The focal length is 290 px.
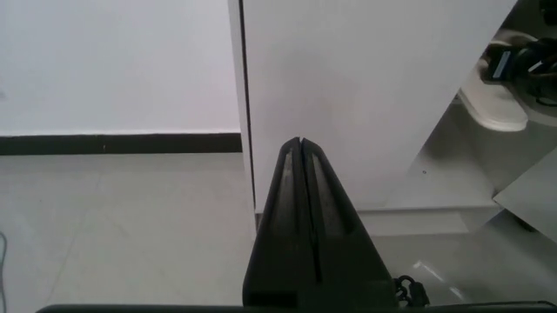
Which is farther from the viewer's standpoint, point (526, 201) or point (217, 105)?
point (217, 105)

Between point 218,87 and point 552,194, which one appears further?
point 218,87

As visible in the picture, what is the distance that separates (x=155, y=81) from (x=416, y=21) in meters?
0.492

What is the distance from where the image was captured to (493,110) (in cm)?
34.0

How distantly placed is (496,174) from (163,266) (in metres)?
0.669

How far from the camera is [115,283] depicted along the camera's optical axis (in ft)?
1.774

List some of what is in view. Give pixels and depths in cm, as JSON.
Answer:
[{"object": "slippers", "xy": [496, 99], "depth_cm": 35.1}]

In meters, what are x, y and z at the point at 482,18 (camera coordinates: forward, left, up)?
(0.242, -0.178, 0.121)

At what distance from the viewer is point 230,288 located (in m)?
0.545

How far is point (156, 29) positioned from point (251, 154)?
1.017ft

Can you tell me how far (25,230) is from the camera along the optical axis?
1.956 feet

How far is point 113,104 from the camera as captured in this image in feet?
1.995

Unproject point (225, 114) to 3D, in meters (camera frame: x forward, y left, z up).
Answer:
(0.641, 0.115, 0.101)

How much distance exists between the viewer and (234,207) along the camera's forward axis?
64.4 centimetres

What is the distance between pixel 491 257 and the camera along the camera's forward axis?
604 millimetres

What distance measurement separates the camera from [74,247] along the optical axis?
579mm

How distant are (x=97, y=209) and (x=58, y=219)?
8.0cm
